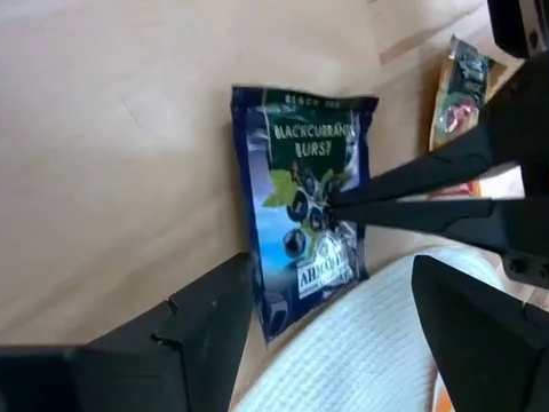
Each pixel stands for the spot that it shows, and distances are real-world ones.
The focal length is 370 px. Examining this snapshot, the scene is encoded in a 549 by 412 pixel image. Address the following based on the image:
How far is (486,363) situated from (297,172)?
0.244ft

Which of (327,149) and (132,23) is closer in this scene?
(132,23)

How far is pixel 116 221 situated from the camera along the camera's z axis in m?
0.089

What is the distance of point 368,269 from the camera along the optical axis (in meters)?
0.156

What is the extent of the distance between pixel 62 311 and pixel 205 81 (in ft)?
0.209

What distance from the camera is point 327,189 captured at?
0.130m

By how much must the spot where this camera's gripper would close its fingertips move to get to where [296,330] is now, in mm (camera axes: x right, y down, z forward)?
(-11, 25, 26)

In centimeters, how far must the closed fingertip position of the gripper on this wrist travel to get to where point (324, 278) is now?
2.7

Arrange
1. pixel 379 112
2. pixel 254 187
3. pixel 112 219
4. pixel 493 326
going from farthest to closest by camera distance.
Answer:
pixel 379 112 → pixel 254 187 → pixel 112 219 → pixel 493 326

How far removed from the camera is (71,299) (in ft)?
0.282

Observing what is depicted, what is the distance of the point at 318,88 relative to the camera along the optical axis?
0.399ft

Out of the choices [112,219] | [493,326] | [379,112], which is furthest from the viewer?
[379,112]

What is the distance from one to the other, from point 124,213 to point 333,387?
0.371 ft

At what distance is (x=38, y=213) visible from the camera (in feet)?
0.261

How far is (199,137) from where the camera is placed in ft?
0.324

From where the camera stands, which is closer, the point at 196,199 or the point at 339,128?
the point at 196,199

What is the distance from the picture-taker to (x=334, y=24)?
122mm

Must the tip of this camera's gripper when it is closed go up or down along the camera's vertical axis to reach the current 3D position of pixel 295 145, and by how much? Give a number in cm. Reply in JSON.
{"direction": "up", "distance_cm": 3.9}

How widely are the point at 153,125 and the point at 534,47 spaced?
0.435 ft

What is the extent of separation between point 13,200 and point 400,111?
135 millimetres

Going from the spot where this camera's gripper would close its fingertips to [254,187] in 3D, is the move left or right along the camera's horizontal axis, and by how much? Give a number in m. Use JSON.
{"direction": "left", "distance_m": 0.025}

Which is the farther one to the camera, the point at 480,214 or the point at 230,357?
the point at 480,214

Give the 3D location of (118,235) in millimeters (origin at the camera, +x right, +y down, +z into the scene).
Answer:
(-36, 7, 90)

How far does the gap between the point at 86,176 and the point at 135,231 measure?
17 mm

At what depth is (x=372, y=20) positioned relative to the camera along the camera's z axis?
0.133 meters

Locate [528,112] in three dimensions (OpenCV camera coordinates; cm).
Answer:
(7.7, -2.8, 10.4)

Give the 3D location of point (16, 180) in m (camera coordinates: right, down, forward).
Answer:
(-0.050, -0.005, 0.077)
